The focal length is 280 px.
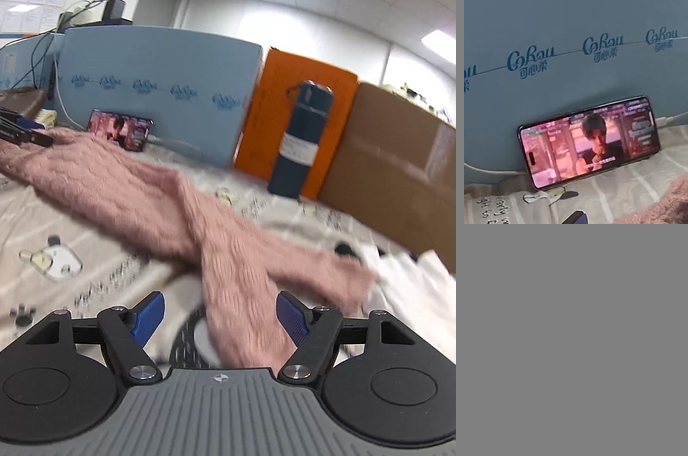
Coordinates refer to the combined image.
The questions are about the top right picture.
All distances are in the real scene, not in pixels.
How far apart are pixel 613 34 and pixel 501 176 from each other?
8.19 inches

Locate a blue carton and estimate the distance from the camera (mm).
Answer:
(546, 38), 304 mm

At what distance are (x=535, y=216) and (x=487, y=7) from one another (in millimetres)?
210

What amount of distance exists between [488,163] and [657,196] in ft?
0.598

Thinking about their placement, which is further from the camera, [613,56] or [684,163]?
[613,56]

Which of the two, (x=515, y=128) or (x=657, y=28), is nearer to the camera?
(x=515, y=128)

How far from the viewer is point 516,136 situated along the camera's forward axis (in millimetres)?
308

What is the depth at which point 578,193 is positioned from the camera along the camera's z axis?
10.15 inches

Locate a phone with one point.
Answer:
(589,144)

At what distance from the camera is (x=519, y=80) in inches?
11.83

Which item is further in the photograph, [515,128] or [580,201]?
[515,128]

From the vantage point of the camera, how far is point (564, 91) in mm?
321

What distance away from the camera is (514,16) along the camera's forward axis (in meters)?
0.287

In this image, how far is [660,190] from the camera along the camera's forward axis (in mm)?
237

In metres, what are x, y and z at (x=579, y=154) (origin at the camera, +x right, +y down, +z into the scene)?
(0.003, 0.047, 0.313)

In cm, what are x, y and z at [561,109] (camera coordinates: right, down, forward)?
(-1.6, -0.4, 32.2)

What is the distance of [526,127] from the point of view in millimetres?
306

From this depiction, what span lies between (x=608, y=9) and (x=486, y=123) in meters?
0.189

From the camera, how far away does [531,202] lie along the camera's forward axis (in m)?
0.253
